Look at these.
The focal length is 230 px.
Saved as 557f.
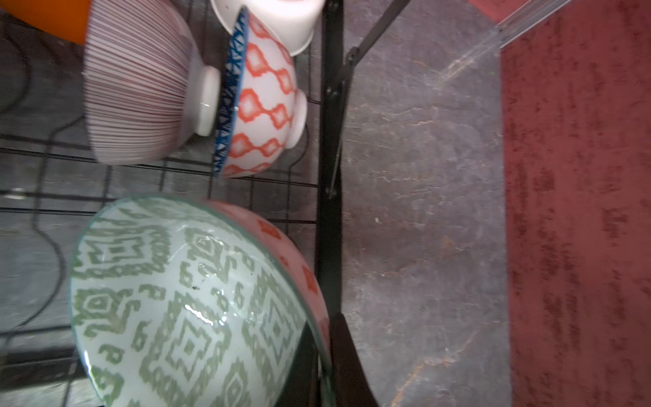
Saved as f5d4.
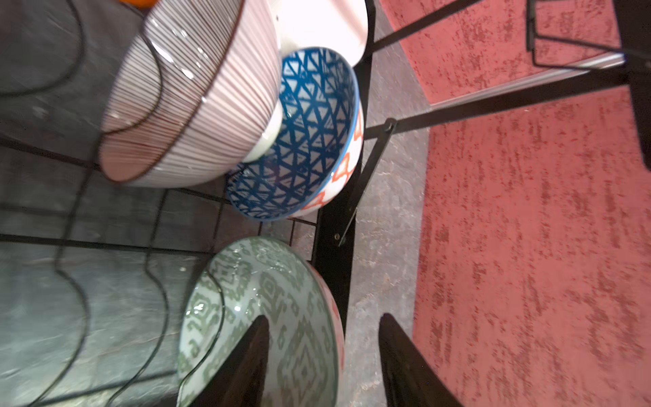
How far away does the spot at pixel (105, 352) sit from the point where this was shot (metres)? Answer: 0.13m.
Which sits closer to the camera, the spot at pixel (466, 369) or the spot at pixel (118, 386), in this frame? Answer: The spot at pixel (118, 386).
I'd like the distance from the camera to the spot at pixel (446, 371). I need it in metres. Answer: 0.47m.
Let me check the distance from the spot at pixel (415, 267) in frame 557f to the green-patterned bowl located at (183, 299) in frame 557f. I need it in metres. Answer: 0.28m.
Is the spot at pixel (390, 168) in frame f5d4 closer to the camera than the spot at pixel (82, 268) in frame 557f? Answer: No.
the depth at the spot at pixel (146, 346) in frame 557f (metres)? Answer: 0.12m.
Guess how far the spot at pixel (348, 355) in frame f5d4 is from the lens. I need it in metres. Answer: 0.31m.
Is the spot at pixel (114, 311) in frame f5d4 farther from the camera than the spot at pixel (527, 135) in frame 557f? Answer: No.
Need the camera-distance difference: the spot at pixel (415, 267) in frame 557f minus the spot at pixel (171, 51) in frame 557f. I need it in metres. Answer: 0.18m.
